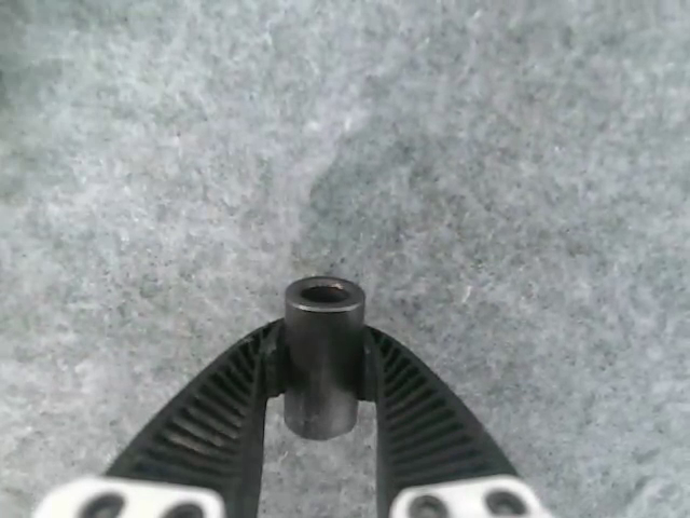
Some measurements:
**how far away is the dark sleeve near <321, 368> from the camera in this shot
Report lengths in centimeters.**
11.2cm

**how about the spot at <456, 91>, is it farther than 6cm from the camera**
yes

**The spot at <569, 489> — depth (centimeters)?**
14.7cm

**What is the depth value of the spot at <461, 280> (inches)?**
5.4in

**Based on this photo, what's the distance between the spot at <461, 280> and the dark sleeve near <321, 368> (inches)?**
1.9in

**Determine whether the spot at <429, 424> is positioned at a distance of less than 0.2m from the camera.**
yes

